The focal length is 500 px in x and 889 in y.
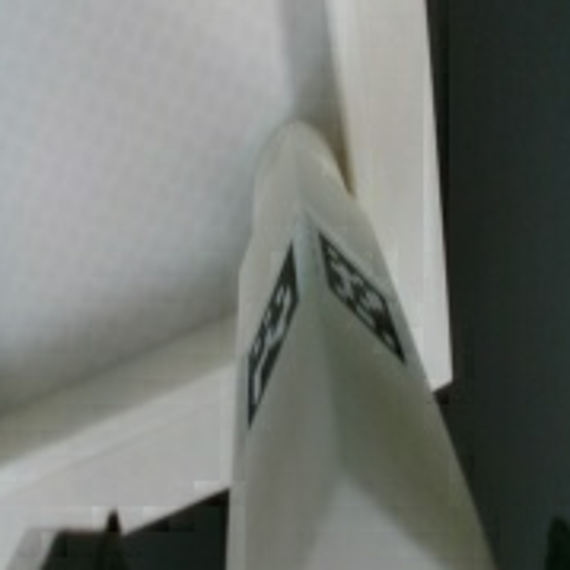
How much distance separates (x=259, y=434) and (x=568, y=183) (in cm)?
16.8

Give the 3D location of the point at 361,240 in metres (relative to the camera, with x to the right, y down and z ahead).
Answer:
(0.020, -0.007, 0.134)

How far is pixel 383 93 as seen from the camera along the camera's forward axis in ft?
0.527

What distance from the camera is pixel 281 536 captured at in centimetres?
6.9

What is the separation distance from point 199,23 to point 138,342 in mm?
75

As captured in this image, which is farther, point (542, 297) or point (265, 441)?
point (542, 297)

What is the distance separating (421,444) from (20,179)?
0.164 metres

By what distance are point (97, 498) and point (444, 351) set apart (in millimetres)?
132

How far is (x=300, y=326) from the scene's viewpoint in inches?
3.49

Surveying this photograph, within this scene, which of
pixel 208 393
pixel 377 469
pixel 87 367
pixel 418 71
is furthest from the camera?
pixel 87 367

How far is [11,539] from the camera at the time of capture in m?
0.190

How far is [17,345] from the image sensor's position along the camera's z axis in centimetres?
20.2

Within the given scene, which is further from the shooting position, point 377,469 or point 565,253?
point 565,253

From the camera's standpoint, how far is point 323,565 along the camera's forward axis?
0.200 feet

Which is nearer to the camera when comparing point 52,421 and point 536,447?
point 52,421

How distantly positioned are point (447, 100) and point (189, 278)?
107mm

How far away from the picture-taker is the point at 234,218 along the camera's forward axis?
0.641ft

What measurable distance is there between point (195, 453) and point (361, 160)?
0.086 m

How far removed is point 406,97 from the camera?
161 millimetres

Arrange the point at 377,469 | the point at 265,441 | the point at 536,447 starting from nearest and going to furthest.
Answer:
the point at 377,469, the point at 265,441, the point at 536,447

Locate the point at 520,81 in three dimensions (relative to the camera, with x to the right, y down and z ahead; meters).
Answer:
(0.091, -0.044, 0.192)

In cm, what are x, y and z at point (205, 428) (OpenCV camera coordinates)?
(-2.9, 3.0, 18.6)

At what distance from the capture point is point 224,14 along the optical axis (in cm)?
18.0
